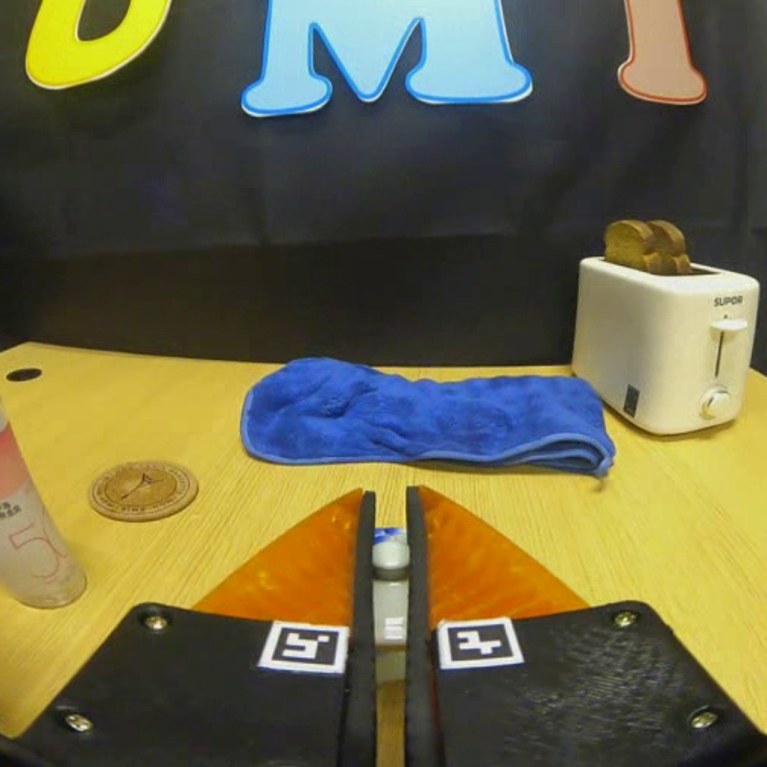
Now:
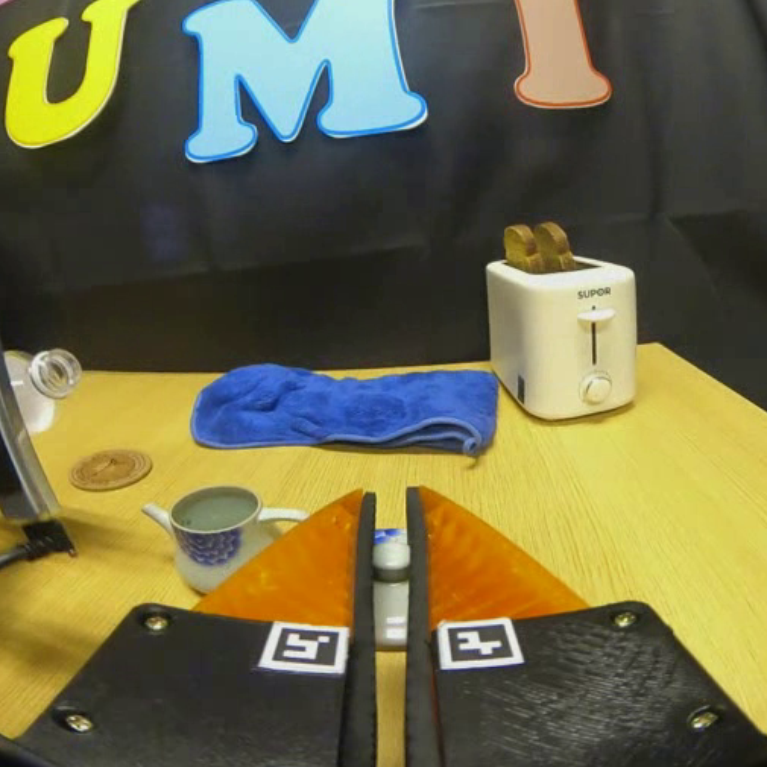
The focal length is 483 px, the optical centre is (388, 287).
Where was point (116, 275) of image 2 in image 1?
[141, 242]
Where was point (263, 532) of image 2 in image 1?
hidden
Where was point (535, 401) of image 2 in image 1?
[648, 414]
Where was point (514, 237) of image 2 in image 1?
[625, 233]
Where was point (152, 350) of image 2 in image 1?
[177, 331]
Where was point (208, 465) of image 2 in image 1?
[273, 487]
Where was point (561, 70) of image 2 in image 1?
[662, 62]
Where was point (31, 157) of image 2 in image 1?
[52, 99]
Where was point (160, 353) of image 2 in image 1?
[189, 335]
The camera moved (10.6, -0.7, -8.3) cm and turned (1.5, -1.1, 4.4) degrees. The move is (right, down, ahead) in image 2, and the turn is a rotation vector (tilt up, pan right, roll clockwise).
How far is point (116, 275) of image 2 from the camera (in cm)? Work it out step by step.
In image 1: (141, 242)
Lens distortion: too large to triangulate
Estimated depth ≈ 69.0 cm
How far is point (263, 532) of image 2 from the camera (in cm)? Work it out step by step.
In image 1: hidden, so can't triangulate
Estimated depth ≈ 23.8 cm
